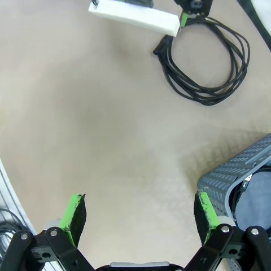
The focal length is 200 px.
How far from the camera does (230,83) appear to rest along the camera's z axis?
332 mm

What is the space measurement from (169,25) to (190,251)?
1.182ft

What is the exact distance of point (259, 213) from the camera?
33.4 cm

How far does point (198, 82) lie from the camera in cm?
34.4

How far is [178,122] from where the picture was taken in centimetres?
33.8

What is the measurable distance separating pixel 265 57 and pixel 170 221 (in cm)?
38.9

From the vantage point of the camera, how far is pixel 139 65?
0.340 m

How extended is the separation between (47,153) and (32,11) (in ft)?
0.986

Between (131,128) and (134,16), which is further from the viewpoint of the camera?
(131,128)

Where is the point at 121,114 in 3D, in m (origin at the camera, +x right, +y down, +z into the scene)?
(-0.024, -0.035, 0.334)

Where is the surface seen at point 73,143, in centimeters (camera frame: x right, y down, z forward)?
(-10.2, 1.3, 32.6)

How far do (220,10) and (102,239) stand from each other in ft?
1.685

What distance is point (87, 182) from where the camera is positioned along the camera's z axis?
1.063 ft

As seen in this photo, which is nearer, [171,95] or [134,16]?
[134,16]

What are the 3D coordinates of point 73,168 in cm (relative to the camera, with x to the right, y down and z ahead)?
(-10.2, 5.3, 32.4)

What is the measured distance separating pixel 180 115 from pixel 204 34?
0.577 feet

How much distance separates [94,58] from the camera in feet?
1.103

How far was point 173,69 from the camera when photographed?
0.329 m

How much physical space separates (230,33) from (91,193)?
40.9 cm

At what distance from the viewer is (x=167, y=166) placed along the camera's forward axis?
0.333m
